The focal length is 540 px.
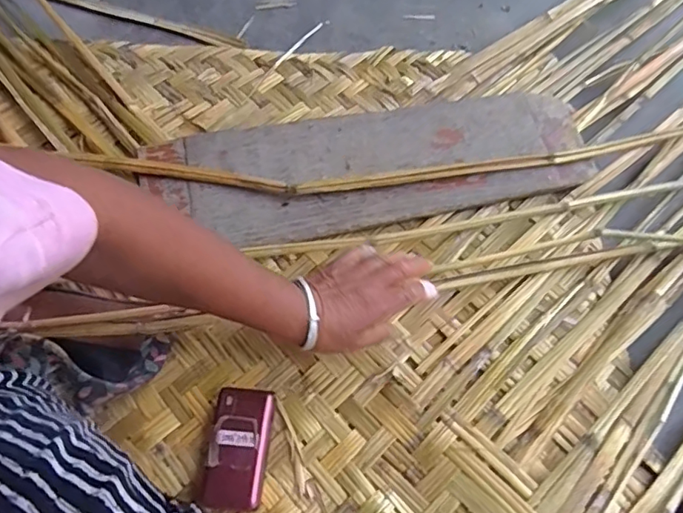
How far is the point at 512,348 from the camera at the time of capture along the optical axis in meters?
0.587

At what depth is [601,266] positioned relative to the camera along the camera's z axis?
2.091ft

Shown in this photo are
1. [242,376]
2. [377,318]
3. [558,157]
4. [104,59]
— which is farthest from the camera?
[104,59]

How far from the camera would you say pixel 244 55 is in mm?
794

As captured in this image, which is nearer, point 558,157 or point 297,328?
point 297,328

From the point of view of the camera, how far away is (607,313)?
61.5 centimetres

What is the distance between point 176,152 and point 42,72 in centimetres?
28.4

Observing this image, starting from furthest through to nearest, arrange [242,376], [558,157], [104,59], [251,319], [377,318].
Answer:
[104,59], [558,157], [242,376], [377,318], [251,319]

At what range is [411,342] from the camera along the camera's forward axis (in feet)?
1.950

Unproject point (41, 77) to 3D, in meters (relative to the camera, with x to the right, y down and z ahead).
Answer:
(-0.435, -0.259, 0.778)

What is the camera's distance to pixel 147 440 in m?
0.539

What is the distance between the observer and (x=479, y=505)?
0.505m

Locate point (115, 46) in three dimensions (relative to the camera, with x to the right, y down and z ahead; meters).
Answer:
(-0.338, -0.314, 0.802)

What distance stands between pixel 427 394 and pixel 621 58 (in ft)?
2.058

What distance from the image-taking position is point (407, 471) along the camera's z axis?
526 mm

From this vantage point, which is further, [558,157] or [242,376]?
[558,157]

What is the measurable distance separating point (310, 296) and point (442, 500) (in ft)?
0.770

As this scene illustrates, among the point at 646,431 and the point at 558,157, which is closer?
the point at 646,431

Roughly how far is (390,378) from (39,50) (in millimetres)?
707

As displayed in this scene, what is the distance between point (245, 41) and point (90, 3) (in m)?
0.272

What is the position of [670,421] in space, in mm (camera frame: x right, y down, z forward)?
(349, 175, 570)

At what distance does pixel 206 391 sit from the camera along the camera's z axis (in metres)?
0.567

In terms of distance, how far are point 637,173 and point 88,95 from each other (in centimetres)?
75.6
